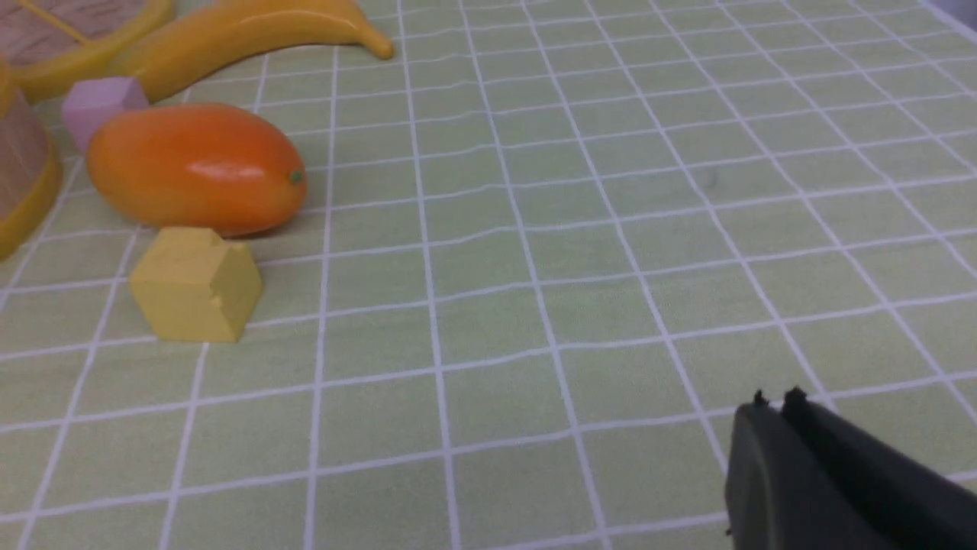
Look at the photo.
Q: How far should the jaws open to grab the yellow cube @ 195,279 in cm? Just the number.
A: 5.3
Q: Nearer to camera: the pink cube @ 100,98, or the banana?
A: pink cube
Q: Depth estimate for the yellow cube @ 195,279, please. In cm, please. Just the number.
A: 27.5
